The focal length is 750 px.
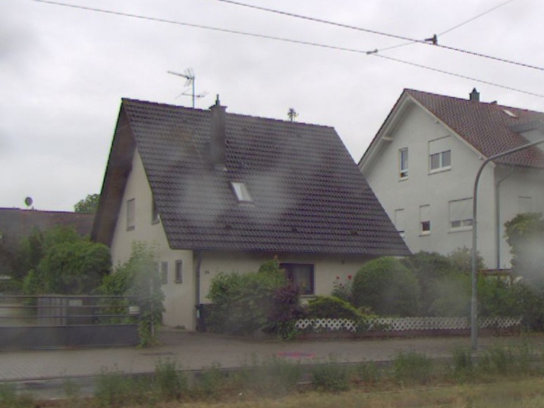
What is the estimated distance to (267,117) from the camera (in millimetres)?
34254

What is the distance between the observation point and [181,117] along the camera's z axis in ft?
104

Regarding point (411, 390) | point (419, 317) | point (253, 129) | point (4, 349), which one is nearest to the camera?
point (411, 390)

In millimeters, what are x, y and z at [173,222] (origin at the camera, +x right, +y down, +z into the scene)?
(-3388, 636, 26282)

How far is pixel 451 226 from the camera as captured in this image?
3482 cm

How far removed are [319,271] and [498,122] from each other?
47.0ft

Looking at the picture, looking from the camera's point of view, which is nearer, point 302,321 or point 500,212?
point 302,321

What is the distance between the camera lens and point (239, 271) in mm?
26914

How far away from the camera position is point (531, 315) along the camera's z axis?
2655cm

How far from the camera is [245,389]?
35.8 feet

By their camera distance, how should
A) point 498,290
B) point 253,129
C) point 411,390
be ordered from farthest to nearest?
point 253,129, point 498,290, point 411,390

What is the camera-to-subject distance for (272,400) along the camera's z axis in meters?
9.87

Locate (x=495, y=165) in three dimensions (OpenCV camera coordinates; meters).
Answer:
(9.99, -1.64, 32.92)

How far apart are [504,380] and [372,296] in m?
15.3

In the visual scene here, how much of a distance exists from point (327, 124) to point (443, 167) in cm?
591

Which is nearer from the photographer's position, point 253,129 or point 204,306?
point 204,306

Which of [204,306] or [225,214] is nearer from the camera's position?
[204,306]

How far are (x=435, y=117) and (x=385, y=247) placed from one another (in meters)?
8.88

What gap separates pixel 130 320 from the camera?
21.0 metres

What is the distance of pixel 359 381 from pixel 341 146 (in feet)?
76.0

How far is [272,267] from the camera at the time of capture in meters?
26.0

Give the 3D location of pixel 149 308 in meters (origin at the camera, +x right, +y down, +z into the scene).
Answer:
(-3.28, 2.71, 20.29)

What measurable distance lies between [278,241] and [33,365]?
1310 cm
